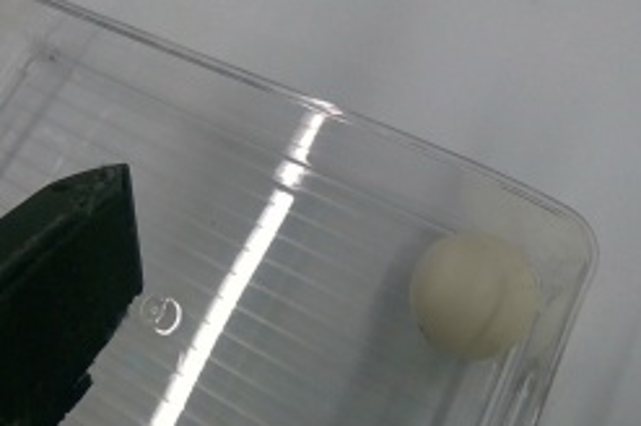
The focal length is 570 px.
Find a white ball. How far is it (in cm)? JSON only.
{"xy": [473, 294], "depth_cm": 18.8}
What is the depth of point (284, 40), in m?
0.259
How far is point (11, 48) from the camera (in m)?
0.281
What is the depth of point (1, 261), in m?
0.062
